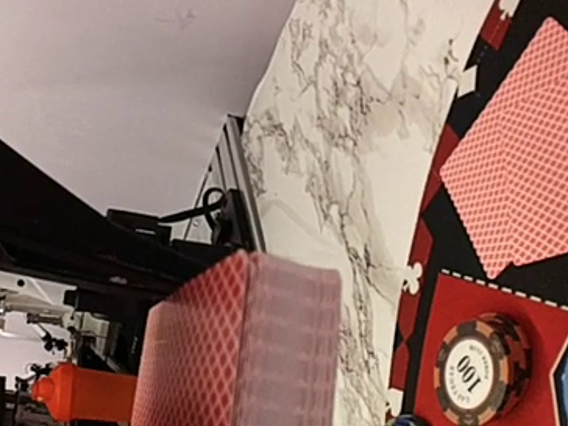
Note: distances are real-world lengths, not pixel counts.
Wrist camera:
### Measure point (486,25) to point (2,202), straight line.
21.3 cm

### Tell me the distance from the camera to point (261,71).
59.2 cm

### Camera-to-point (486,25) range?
22.4 cm

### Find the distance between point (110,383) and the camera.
75.8 cm

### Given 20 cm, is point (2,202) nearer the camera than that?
yes

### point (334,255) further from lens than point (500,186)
yes

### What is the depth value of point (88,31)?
52.0 cm

